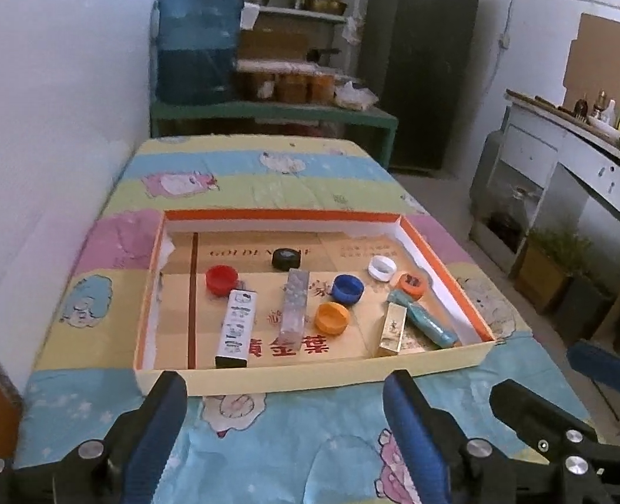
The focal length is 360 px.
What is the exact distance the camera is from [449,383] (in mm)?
278

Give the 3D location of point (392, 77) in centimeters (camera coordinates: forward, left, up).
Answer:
(193.5, -49.9, 104.5)

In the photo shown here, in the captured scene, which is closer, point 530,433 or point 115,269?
point 530,433

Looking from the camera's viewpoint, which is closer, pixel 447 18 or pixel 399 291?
pixel 399 291

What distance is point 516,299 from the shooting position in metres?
1.297

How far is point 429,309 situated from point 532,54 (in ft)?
6.988

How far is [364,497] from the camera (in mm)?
190

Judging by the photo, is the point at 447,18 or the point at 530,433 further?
the point at 447,18

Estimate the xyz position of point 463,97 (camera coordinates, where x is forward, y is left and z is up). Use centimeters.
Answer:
(219.9, -107.9, 108.8)

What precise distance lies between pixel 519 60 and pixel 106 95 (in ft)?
7.297

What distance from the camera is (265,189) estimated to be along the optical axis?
0.539 meters

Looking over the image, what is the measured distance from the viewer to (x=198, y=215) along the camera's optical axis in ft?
1.314

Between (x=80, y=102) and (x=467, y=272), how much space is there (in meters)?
0.536

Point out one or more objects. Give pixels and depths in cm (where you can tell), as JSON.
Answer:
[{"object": "clear block", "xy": [295, 296]}, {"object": "counter", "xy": [614, 177]}, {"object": "dark fridge", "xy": [417, 59], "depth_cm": 189.7}, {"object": "blue water jug", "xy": [198, 44]}, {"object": "teal tube", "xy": [432, 327], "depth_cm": 31.9}, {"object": "gold box", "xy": [392, 330], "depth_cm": 30.2}]

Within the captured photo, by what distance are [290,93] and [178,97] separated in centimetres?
36.2

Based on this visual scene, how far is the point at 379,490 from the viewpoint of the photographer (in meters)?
0.196

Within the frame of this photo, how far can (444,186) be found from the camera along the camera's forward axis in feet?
7.426

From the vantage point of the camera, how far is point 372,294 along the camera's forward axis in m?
0.361
